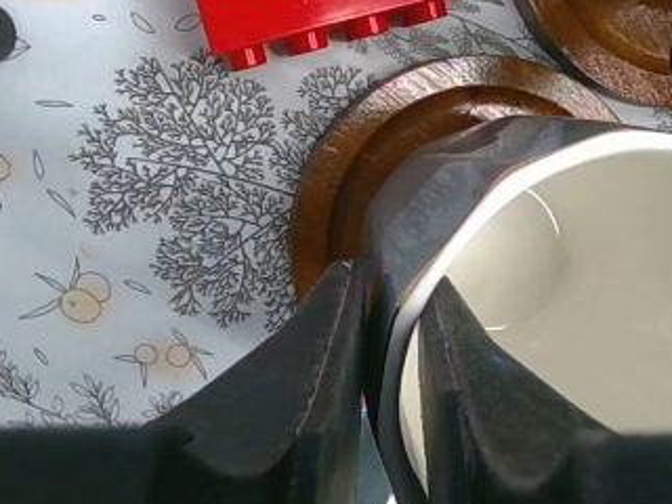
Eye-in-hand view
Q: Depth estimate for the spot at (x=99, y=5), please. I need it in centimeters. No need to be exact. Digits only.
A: 22
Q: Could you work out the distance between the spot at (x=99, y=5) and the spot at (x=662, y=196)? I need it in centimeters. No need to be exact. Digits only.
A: 15
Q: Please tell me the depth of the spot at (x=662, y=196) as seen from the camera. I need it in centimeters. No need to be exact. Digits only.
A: 15
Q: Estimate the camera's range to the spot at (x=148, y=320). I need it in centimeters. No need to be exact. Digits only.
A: 24
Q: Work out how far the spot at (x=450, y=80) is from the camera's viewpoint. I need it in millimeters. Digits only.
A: 225
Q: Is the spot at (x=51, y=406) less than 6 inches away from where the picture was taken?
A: No.
